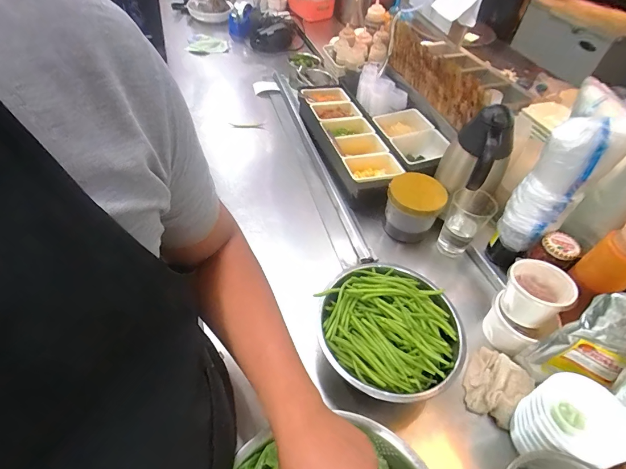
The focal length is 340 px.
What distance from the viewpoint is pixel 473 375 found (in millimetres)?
597

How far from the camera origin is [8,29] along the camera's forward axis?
0.165 metres

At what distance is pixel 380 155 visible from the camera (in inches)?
35.33

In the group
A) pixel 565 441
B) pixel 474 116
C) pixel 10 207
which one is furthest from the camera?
pixel 474 116

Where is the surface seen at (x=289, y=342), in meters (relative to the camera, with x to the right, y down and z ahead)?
(-0.028, 0.128, 0.406)

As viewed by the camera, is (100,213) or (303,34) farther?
(303,34)

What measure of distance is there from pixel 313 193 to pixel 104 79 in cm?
71.7

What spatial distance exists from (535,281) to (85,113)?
0.643 meters

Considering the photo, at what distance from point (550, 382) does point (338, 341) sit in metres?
0.305

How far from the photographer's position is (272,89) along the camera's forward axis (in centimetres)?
119.8

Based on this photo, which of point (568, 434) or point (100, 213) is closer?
point (100, 213)

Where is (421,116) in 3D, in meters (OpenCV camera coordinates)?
(0.303, -0.328, 0.954)

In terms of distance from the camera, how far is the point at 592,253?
22.23 inches

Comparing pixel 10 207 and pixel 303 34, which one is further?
pixel 303 34

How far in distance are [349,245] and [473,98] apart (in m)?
0.439

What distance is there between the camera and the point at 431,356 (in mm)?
538

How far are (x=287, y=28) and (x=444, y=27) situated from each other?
940 millimetres

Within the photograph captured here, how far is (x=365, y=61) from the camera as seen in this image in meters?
1.017

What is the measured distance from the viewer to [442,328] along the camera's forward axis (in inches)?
22.58

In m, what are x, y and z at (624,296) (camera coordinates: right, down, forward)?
(0.393, 0.079, 0.433)

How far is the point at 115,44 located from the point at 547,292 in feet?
2.091

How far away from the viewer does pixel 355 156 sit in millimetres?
924

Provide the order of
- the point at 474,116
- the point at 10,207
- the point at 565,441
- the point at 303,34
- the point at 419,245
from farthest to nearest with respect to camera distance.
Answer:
the point at 303,34
the point at 419,245
the point at 474,116
the point at 565,441
the point at 10,207
